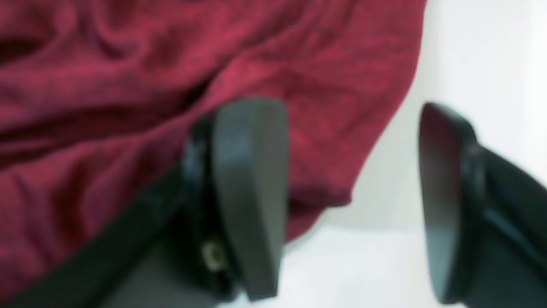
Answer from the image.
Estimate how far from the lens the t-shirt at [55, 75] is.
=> 188 millimeters.
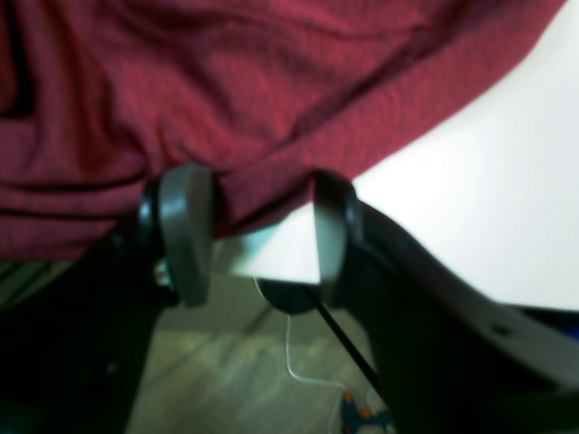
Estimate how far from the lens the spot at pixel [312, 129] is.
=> 111 millimeters.
